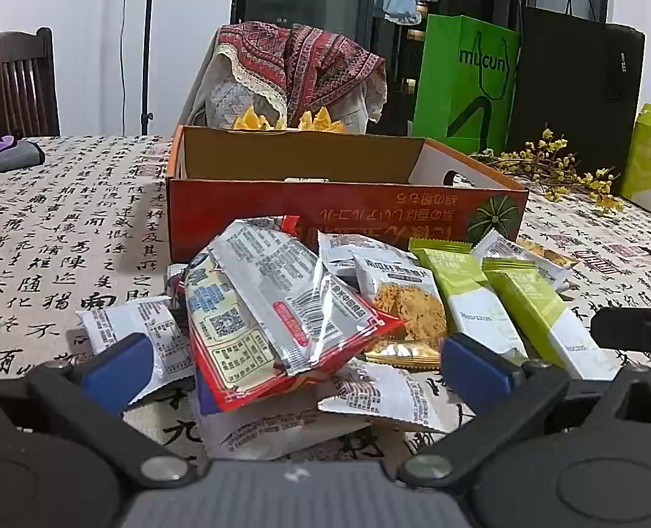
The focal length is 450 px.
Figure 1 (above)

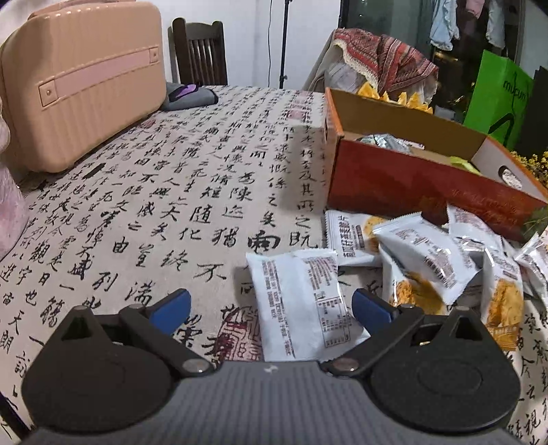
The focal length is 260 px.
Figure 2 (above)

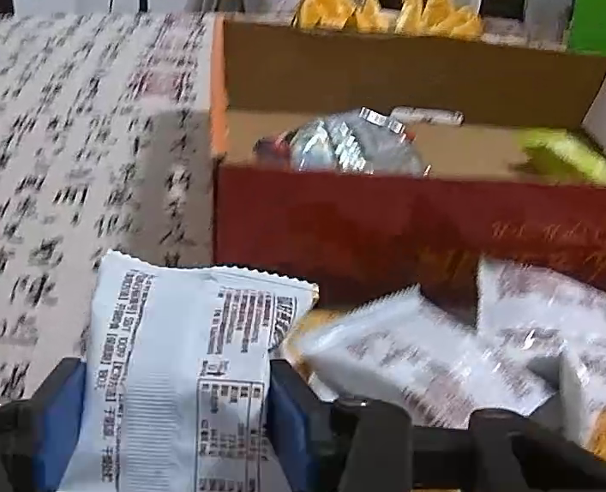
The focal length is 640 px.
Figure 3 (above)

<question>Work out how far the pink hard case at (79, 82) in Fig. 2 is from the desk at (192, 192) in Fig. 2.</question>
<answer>Around 240 millimeters</answer>
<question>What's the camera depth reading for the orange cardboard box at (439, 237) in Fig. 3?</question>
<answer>Around 270 millimeters</answer>
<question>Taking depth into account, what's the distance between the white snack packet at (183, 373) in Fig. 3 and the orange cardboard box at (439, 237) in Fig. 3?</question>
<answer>Around 158 millimeters</answer>
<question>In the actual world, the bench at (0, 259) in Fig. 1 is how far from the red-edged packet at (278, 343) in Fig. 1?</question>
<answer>Around 277 millimeters</answer>
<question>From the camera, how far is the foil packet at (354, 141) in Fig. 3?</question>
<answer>Around 321 millimeters</answer>
